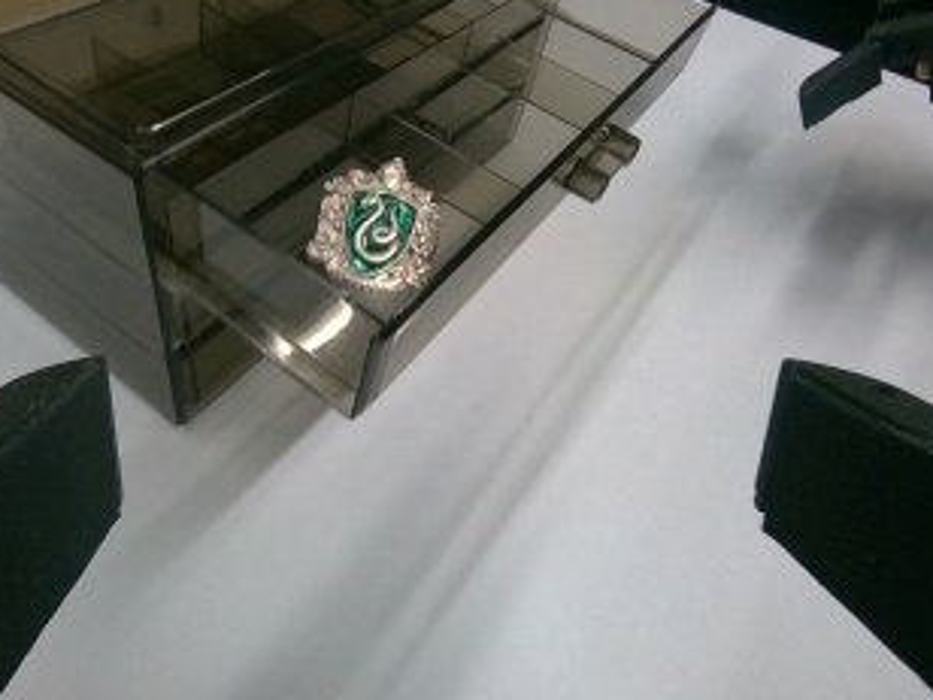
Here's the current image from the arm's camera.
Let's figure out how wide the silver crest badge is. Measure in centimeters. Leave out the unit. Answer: 3.1
